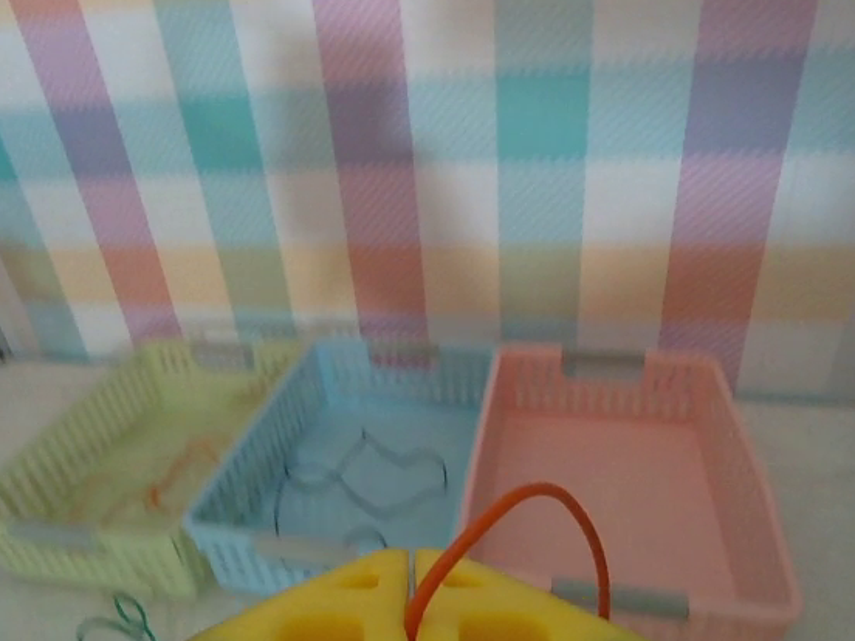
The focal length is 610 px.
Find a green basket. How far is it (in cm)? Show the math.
Position in the image: (84, 510)
Opposite edges: (43, 580), (300, 354)
Span in the image = sqrt((300 - 43)^2 + (580 - 354)^2) = 342 px
True span ≈ 32.1 cm
Distance = focal length * true span / span in the image = 610 * 32.1 / 342 = 57.3 cm
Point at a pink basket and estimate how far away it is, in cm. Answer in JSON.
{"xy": [651, 451], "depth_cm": 59.0}
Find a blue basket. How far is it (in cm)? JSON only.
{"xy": [349, 468], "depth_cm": 61.3}
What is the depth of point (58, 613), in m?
0.498
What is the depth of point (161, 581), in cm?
48.7
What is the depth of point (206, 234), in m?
0.749
